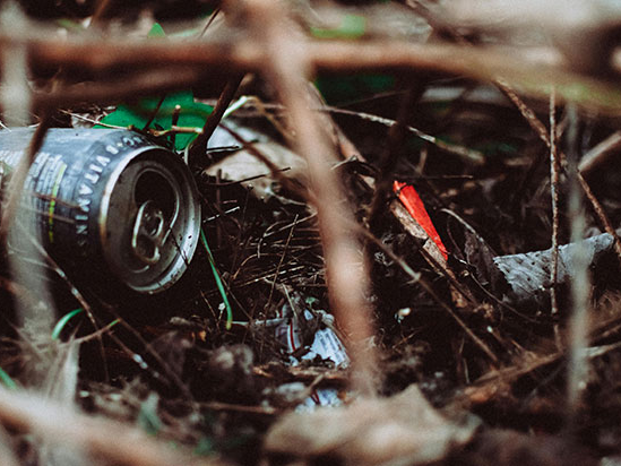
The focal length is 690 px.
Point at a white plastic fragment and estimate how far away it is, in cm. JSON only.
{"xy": [538, 268], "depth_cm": 28.3}
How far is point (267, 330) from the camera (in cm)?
26.1
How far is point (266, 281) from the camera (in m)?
0.29
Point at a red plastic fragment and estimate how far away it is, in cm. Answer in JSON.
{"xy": [419, 213], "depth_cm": 30.6}
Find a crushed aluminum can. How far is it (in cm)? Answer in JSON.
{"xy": [108, 203], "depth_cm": 24.2}
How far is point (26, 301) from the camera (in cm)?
23.6
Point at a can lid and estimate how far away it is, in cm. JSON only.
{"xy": [149, 219], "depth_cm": 26.4}
